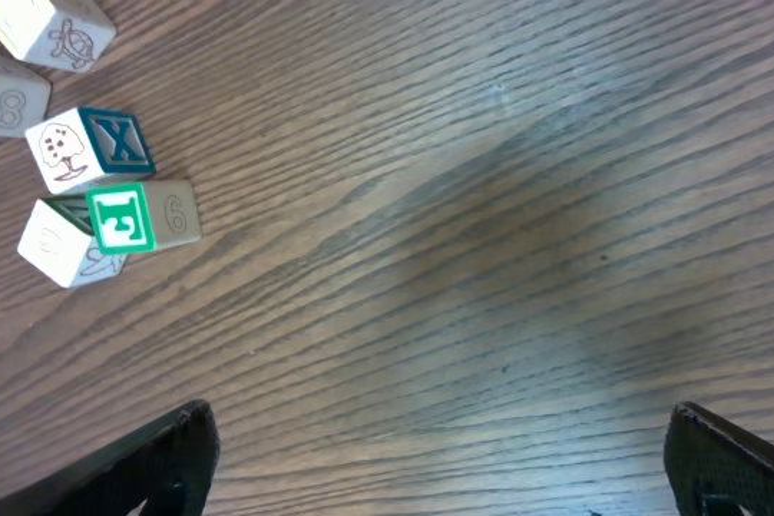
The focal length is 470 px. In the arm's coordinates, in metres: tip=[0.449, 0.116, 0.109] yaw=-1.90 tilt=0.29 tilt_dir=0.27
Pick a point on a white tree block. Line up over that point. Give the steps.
White tree block: at (17, 91)
Going straight down, the gripper lands at: (482, 286)
Error right in the image ~ -0.215 m
Error up in the image ~ 0.086 m
Image right, in the arm's axes = (cos(yaw), sin(yaw)) = (cos(-1.90), sin(-1.90)) = (-0.323, -0.946)
Image up, in the arm's axes = (-sin(yaw), cos(yaw)) = (0.946, -0.323)
Move = error right * image right + error up * image up = -0.215 * (-0.323, -0.946) + 0.086 * (0.946, -0.323) = (0.151, 0.176) m
New position = tip + move = (0.449, 0.116) + (0.151, 0.176) = (0.600, 0.292) m
Distance to move = sqrt(0.151**2 + 0.176**2) = 0.232 m
Lined up before moving (within 0.02 m)? 0.232 >= 0.02, so no
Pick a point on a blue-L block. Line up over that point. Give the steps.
Blue-L block: at (113, 128)
Going straight down, the gripper lands at: (482, 286)
Error right in the image ~ -0.166 m
Error up in the image ~ 0.069 m
Image right, in the arm's axes = (cos(yaw), sin(yaw)) = (cos(-1.90), sin(-1.90)) = (-0.323, -0.946)
Image up, in the arm's axes = (-sin(yaw), cos(yaw)) = (0.946, -0.323)
Move = error right * image right + error up * image up = -0.166 * (-0.323, -0.946) + 0.069 * (0.946, -0.323) = (0.119, 0.135) m
New position = tip + move = (0.449, 0.116) + (0.119, 0.135) = (0.568, 0.251) m
Distance to move = sqrt(0.119**2 + 0.135**2) = 0.180 m
Lined up before moving (within 0.02 m)? 0.180 >= 0.02, so no
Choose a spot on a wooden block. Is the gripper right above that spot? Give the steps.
Wooden block: at (142, 212)
Going straight down, the gripper lands at: (482, 286)
Error right in the image ~ -0.143 m
Error up in the image ~ 0.032 m
Image right, in the arm's axes = (cos(yaw), sin(yaw)) = (cos(-1.90), sin(-1.90)) = (-0.323, -0.946)
Image up, in the arm's axes = (-sin(yaw), cos(yaw)) = (0.946, -0.323)
Move = error right * image right + error up * image up = -0.143 * (-0.323, -0.946) + 0.032 * (0.946, -0.323) = (0.076, 0.125) m
New position = tip + move = (0.449, 0.116) + (0.076, 0.125) = (0.525, 0.241) m
Distance to move = sqrt(0.076**2 + 0.125**2) = 0.146 m
Lined up (within 0.02 m)? 0.146 >= 0.02, so no
